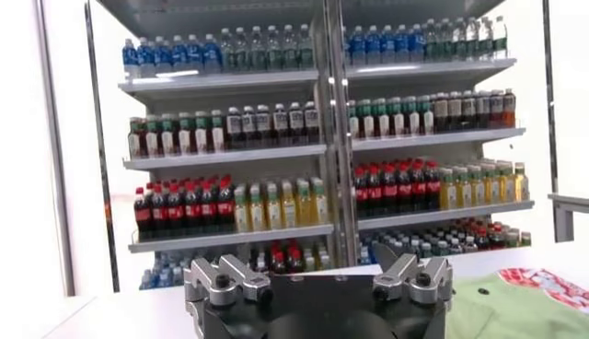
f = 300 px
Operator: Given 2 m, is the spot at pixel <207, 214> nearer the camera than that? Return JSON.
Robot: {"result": true}
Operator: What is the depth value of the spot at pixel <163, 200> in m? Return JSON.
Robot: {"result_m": 1.30}
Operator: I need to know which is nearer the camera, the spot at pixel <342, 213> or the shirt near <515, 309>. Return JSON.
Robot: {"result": "shirt near <515, 309>"}
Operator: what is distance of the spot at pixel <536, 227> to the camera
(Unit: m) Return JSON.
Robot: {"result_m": 2.07}
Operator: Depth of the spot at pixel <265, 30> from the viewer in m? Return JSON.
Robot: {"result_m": 1.39}
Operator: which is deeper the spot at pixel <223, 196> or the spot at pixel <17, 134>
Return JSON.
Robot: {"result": "spot at pixel <17, 134>"}
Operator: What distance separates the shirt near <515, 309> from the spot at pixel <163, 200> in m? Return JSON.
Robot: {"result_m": 1.25}
